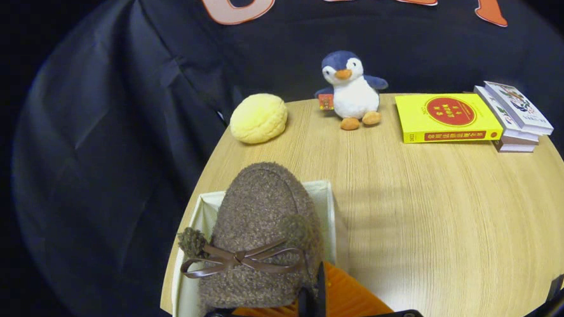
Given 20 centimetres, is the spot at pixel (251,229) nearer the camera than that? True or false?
true

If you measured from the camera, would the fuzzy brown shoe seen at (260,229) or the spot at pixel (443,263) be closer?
The fuzzy brown shoe seen at (260,229) is in front.

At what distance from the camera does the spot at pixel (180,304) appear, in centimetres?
I'd say 16.6 centimetres.

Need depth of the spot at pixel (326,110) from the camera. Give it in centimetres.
Around 60.9 centimetres.

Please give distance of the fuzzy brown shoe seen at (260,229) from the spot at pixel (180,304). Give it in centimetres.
Just about 18.8 centimetres.

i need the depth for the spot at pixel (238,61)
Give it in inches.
Around 30.8 inches.

